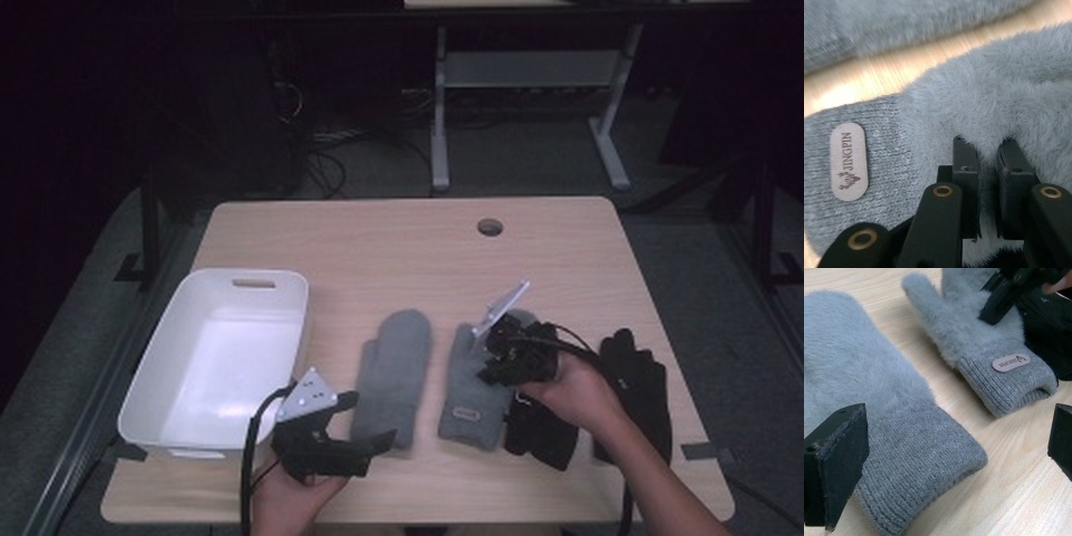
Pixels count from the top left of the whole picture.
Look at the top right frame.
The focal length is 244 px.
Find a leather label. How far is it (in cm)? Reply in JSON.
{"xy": [849, 161], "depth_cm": 9.7}
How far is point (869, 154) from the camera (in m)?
0.099
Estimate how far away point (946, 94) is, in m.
0.097
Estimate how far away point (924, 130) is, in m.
0.097
